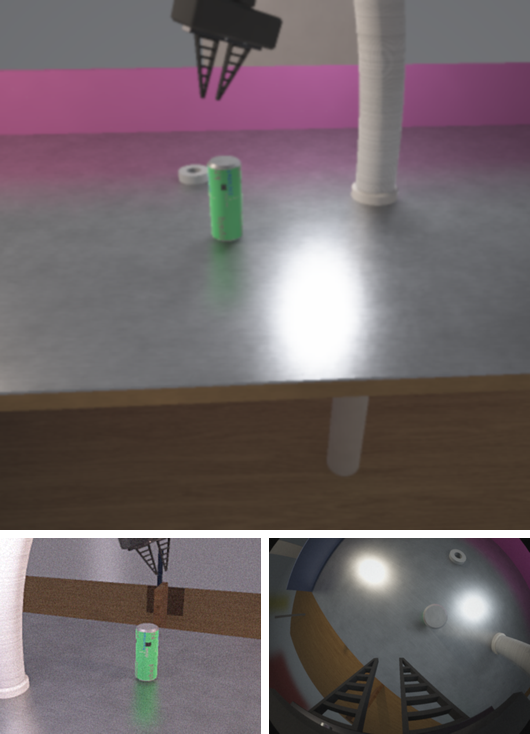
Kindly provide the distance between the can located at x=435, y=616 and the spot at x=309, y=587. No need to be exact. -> Approximately 34 in.
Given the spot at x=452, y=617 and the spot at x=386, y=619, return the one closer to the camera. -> The spot at x=452, y=617.
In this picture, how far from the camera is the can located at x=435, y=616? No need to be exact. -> Approximately 7 in.
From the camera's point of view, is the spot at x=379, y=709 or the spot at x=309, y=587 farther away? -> The spot at x=379, y=709.
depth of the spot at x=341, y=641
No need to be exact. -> Approximately 59 in.
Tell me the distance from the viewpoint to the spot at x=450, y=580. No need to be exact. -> Approximately 10 in.
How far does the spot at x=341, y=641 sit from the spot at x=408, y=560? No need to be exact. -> Approximately 65 in.
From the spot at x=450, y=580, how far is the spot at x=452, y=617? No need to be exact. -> Approximately 5 in.
